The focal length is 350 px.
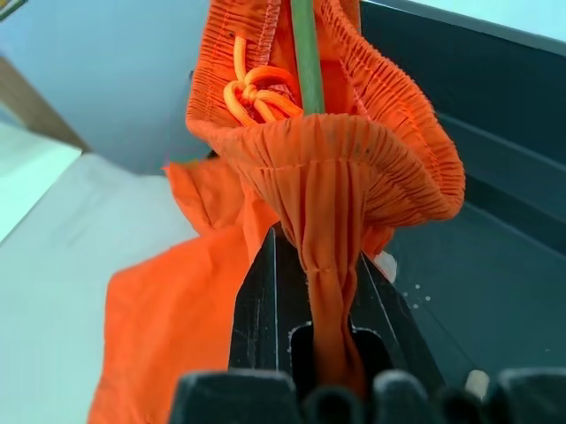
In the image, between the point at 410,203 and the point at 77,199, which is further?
the point at 77,199

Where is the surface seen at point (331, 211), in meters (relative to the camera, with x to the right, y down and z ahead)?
(0.009, 0.000, 0.063)

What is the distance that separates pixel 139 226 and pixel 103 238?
0.137 ft

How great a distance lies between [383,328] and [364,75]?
78 millimetres

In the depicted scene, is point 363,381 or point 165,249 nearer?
point 363,381

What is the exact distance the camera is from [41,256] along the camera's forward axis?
0.380 metres

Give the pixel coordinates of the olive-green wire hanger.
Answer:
[307,52]

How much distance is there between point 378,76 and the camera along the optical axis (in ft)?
0.345

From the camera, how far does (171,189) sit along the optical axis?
1.336ft

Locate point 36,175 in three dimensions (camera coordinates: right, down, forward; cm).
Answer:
(-32.3, -4.6, 45.9)

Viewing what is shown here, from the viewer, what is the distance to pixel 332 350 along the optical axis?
6.0cm

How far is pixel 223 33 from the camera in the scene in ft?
0.422

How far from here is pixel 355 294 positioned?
64 millimetres

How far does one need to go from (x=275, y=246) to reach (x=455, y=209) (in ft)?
0.149

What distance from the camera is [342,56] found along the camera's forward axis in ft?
0.360

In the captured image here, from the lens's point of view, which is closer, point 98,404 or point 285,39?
point 285,39

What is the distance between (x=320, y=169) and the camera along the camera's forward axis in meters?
0.061

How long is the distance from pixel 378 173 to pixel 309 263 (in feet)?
0.071
